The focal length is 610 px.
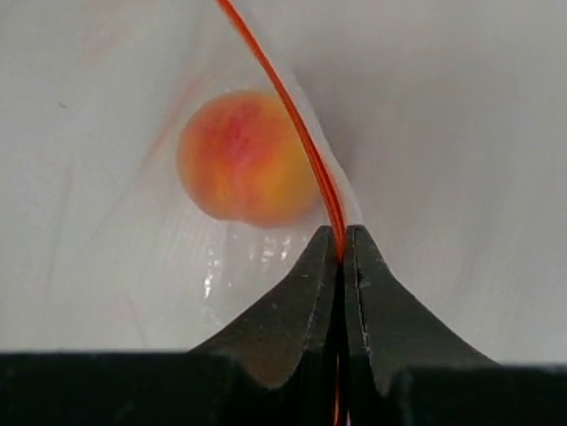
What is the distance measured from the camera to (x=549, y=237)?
318 millimetres

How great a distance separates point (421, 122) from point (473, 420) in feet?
1.086

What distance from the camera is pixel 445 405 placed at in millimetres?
33

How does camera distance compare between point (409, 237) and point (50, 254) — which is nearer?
point (409, 237)

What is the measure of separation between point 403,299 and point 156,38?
1.196 ft

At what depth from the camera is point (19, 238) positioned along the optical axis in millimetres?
441

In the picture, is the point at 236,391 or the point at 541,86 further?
the point at 541,86

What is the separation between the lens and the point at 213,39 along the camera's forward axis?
1.332ft

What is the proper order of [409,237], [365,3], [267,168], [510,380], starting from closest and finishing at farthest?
1. [510,380]
2. [267,168]
3. [409,237]
4. [365,3]

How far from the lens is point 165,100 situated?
0.415m

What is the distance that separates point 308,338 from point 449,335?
0.066 ft

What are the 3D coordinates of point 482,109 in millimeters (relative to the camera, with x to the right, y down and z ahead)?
(115, -59, 337)

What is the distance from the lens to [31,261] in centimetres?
43.6

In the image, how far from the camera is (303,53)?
0.379 meters

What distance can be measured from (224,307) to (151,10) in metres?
0.208

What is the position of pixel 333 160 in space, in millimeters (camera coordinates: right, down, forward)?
(30, -32, 365)

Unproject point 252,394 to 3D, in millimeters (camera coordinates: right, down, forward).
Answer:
(-2, 11, 39)

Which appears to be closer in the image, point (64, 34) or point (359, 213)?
point (359, 213)

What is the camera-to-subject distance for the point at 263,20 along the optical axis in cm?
39.1

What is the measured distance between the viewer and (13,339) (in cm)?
43.5

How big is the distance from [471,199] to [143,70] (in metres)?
0.237

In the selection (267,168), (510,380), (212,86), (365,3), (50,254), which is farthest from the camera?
(50,254)

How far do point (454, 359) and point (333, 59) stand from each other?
319 mm
